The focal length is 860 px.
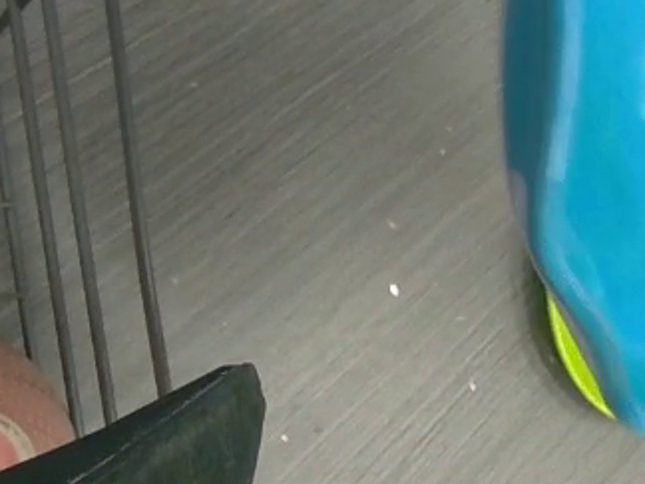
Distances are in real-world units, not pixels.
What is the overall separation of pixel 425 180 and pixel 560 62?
285 millimetres

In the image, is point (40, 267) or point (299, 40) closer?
point (40, 267)

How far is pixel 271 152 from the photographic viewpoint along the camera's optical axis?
1.230 ft

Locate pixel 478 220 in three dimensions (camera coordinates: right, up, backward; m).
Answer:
(0.076, 0.011, -0.415)

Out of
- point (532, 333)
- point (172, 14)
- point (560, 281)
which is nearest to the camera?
point (560, 281)

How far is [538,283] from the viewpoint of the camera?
42.6cm

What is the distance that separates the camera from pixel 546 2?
0.117 metres

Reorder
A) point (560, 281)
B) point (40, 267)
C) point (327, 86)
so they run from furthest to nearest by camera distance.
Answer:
point (327, 86), point (40, 267), point (560, 281)

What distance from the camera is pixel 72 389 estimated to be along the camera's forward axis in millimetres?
336

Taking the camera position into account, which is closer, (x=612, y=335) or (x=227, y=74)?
(x=612, y=335)

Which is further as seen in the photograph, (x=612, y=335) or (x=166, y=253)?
(x=166, y=253)

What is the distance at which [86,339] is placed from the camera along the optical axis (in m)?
0.341

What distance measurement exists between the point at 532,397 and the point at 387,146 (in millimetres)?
144

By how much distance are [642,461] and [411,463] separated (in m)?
0.147

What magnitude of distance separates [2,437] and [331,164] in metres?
0.207

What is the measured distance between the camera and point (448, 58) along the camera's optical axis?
0.413 metres

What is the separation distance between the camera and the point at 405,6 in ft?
1.331

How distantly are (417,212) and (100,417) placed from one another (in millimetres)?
159

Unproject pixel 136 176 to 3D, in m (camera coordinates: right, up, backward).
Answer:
(-0.068, 0.024, -0.351)

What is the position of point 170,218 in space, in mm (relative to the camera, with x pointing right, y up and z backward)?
(-56, 9, -356)

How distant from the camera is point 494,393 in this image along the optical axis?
412mm

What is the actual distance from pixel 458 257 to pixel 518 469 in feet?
0.362

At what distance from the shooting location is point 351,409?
0.381 m
